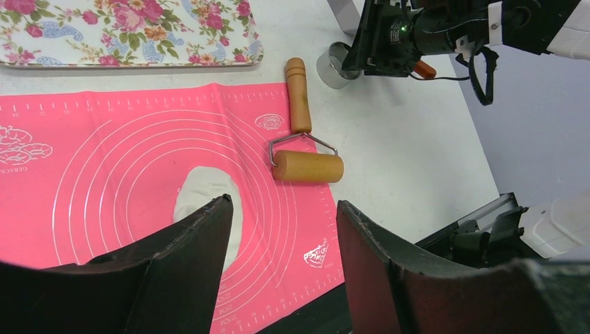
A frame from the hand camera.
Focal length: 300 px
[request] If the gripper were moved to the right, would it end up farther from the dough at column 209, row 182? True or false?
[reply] True
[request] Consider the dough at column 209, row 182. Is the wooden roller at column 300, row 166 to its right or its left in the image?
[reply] right
